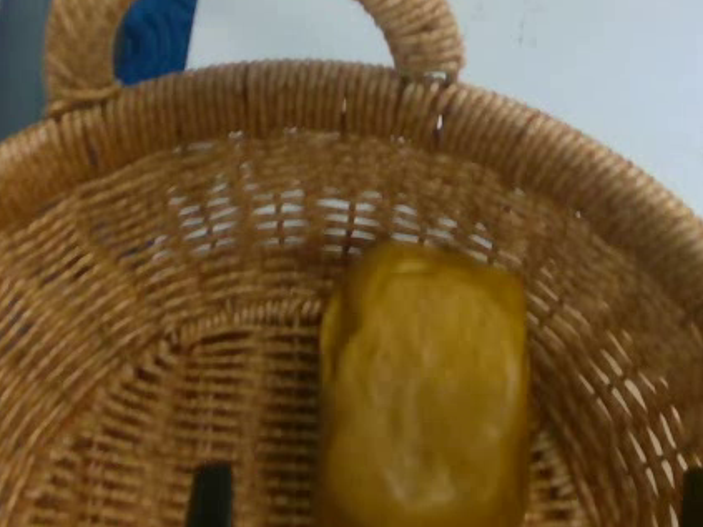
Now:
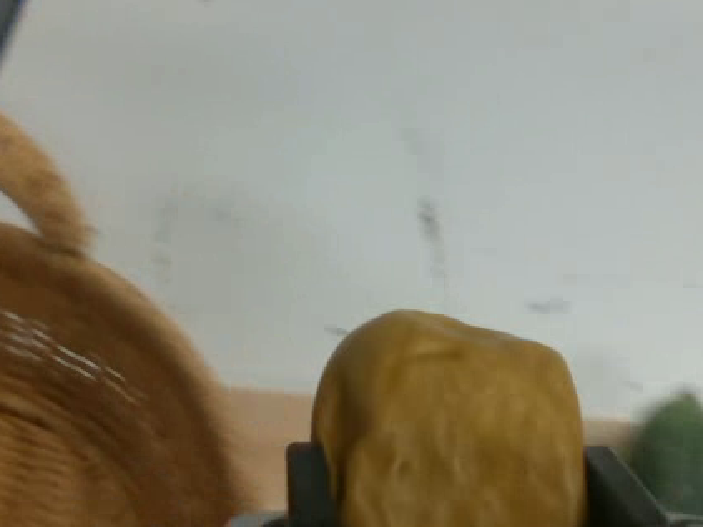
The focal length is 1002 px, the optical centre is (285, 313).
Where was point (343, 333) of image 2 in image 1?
out of view
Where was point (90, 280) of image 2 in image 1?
[465, 108]
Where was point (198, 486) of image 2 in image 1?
[638, 360]
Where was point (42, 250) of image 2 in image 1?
[394, 82]
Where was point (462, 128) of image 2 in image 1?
out of view
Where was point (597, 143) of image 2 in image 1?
out of view
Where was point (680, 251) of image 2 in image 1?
out of view
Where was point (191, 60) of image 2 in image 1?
out of view
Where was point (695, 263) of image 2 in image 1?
out of view
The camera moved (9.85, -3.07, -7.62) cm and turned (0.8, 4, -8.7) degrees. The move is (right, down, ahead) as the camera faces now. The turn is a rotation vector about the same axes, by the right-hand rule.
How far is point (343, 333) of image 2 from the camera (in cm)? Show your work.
Same point in image 1: out of view, so can't triangulate
Depth ≈ 40.2 cm
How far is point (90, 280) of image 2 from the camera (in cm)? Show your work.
Same point in image 1: (465, 108)
Lens distortion: small
With the camera's turn undone = (465, 108) rotated by (-0.8, -4, 8.7) degrees = (421, 149)
Disparity in x = 421 - 90 = 331 px
Pixels from centre = 421 - 285 = 136 px
Depth = (focal length × move right - pixels from centre × move ahead) / disparity = (1002 × 9.85 - 136 × (-7.62)) / 331 = (9869.7 - (-1036.32)) / 331 = 10906.02 / 331 = 32.9 cm
